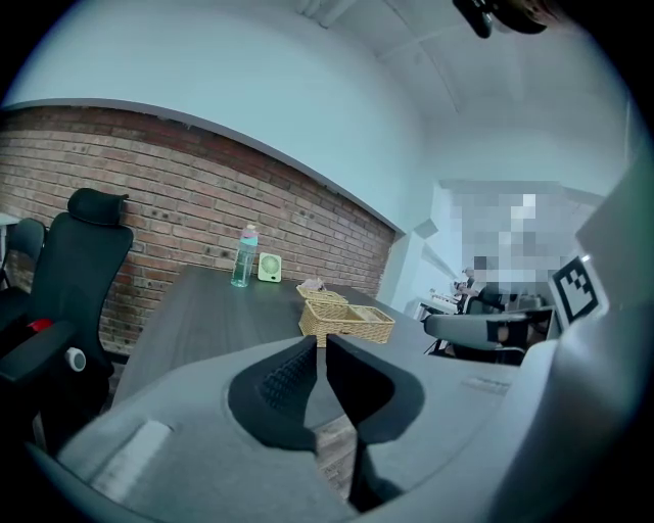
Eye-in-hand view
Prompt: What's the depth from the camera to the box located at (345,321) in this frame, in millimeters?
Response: 412

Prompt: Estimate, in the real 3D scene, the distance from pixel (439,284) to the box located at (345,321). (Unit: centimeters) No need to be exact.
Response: 370

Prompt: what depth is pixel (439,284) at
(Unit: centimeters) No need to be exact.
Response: 305

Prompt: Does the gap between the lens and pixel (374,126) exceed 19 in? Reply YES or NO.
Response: YES

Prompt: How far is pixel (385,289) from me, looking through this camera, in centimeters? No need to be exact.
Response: 162

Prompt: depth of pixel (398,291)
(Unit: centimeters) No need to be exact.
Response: 157

